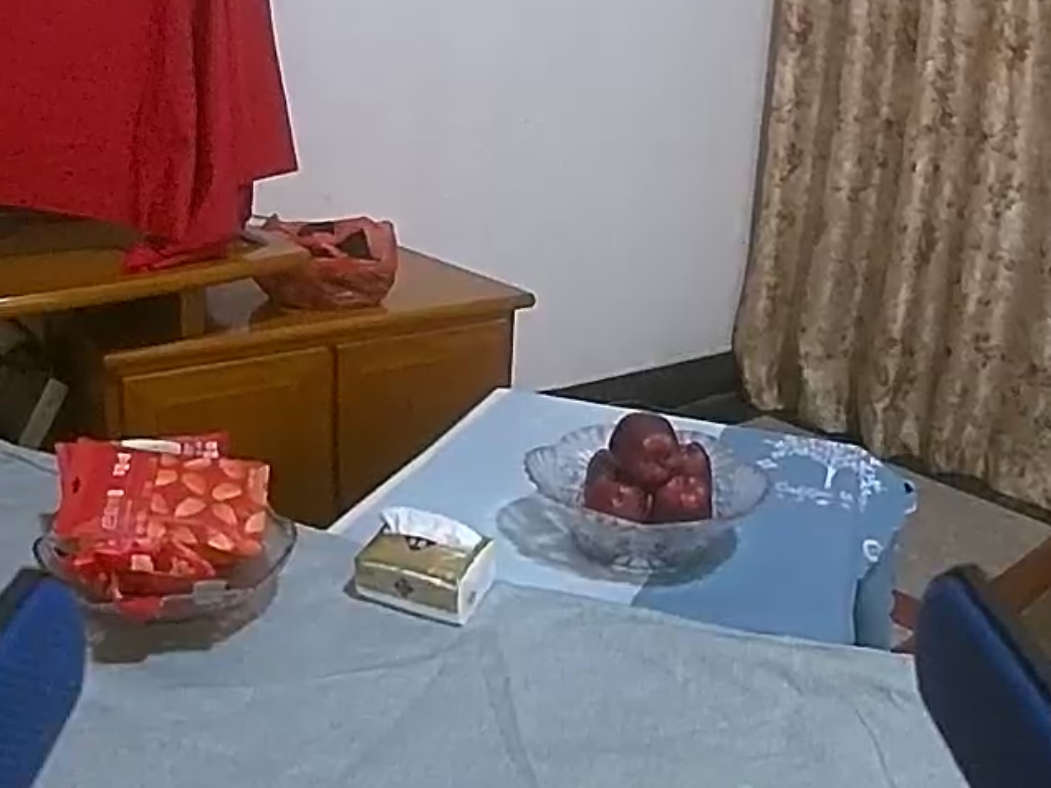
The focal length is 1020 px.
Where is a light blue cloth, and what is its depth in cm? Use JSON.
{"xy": [810, 568], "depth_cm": 110.8}
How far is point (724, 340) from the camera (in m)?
3.158
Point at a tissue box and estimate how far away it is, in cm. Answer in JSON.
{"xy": [432, 568], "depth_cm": 97.3}
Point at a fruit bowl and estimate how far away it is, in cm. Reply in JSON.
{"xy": [636, 545], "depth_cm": 106.8}
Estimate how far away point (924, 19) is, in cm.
254.2
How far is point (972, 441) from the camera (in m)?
2.570
